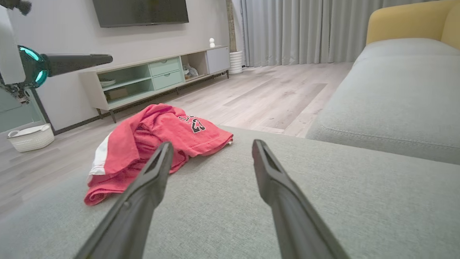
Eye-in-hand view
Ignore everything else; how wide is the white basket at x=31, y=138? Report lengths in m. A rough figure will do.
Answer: Somewhere near 0.2 metres.
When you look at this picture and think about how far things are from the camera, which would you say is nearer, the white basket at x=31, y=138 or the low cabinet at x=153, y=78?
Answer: The closer one is the white basket.
